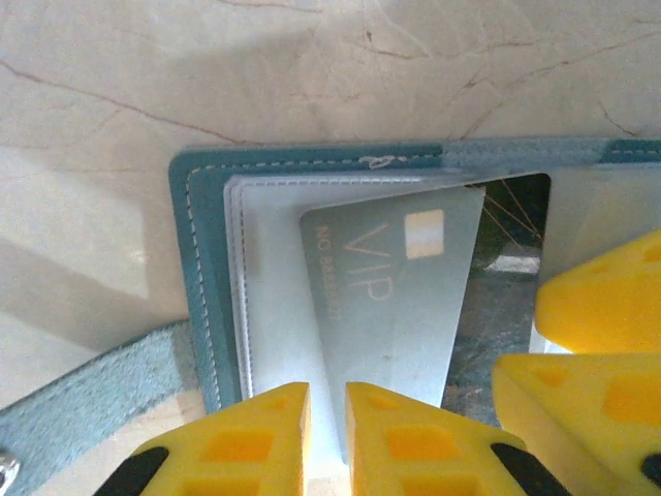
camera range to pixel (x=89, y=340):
3.8 inches
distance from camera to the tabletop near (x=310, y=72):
3.1 inches
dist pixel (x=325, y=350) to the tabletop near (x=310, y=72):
2.5 inches
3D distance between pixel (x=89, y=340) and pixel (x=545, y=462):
3.8 inches
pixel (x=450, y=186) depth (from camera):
3.4 inches
